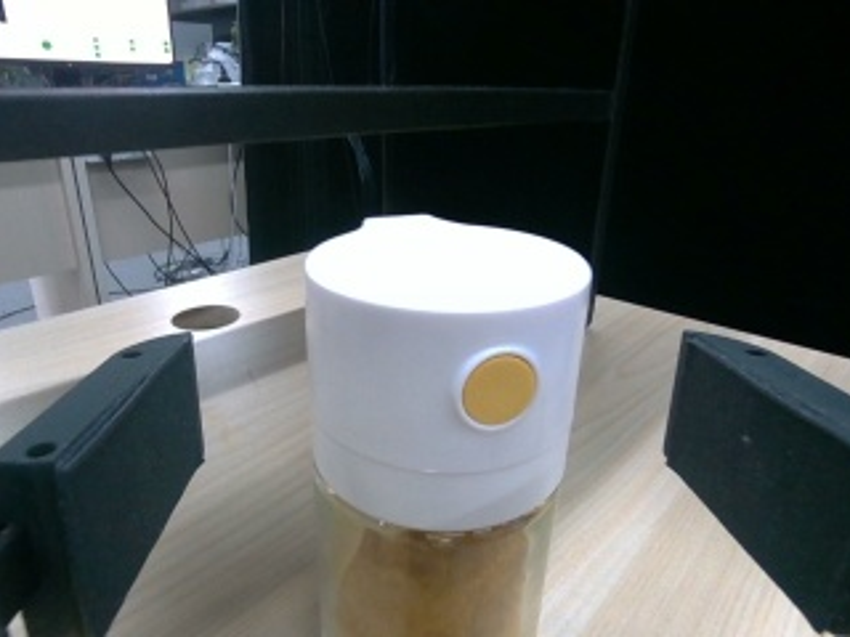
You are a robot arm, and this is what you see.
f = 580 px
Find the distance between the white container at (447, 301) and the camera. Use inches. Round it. 4 in
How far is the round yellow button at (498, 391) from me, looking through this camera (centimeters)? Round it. 11 cm
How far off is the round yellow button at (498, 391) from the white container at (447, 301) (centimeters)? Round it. 2 cm
